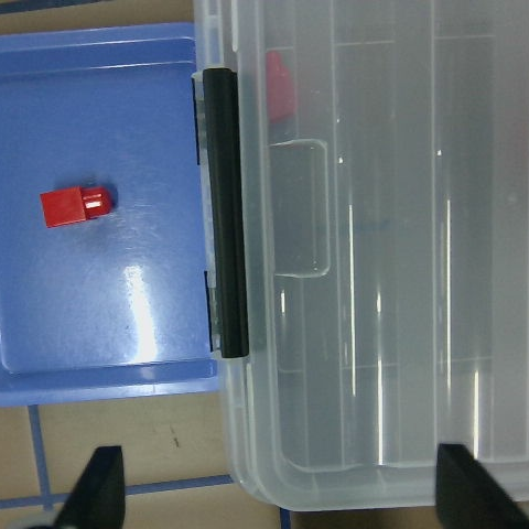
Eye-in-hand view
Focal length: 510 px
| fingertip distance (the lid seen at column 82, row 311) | 37.3 cm. |
